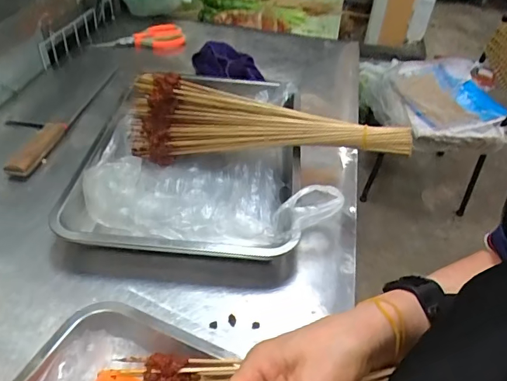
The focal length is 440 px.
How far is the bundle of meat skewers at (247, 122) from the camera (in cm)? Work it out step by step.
Edges: (131, 131), (411, 131)
True size ≈ 39.6 cm
Size in the image = 411 − 131 = 280 px
Depth = focal length × true size / size in the image = 440 × 39.6 / 280 = 62.2 cm
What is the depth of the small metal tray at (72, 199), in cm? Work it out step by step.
Edges: (57, 235), (299, 235)
True size ≈ 34.5 cm
Size in the image = 299 − 57 = 242 px
Depth = focal length × true size / size in the image = 440 × 34.5 / 242 = 62.7 cm
